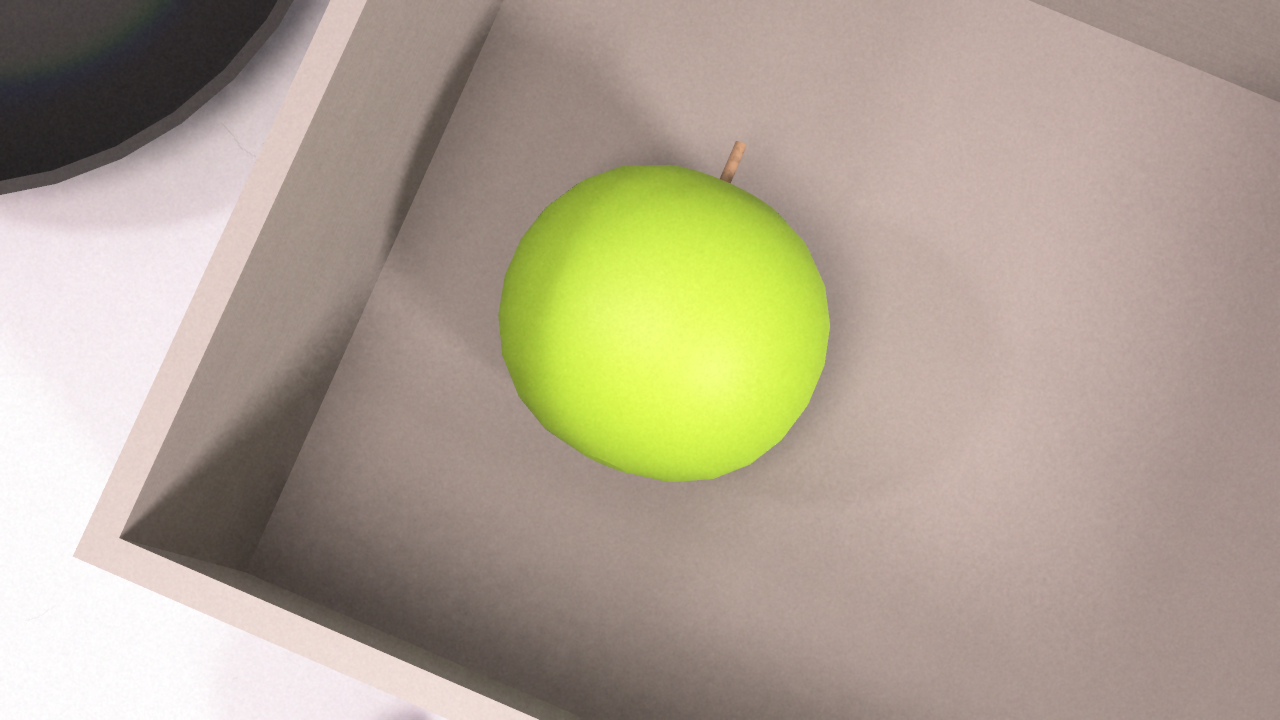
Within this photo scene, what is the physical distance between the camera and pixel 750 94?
19.04 inches

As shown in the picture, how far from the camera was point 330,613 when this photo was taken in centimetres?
43.4

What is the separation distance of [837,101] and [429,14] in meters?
0.109

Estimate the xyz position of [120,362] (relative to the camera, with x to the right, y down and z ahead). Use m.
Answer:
(-0.116, 0.001, 0.477)

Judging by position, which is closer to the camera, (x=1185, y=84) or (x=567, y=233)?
(x=567, y=233)

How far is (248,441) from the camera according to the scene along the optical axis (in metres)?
0.416

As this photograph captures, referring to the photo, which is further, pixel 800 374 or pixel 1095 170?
pixel 1095 170

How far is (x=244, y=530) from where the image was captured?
1.469ft

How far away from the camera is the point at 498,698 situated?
0.364 meters

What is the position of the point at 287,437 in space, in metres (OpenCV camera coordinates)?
(-0.075, 0.016, 0.452)

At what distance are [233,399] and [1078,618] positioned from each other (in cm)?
19.3

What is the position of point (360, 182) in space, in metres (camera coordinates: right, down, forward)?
(-0.055, -0.035, 0.419)

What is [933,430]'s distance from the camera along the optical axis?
0.472 metres

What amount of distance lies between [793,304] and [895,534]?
0.075 metres

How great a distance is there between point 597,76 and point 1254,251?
0.502ft

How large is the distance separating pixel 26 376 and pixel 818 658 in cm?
18.7

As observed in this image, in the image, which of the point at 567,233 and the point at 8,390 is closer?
the point at 567,233

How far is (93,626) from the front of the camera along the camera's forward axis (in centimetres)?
46.8

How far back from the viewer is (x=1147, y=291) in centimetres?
47.7

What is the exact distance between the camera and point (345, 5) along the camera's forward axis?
36.5cm

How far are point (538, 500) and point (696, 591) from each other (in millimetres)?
40
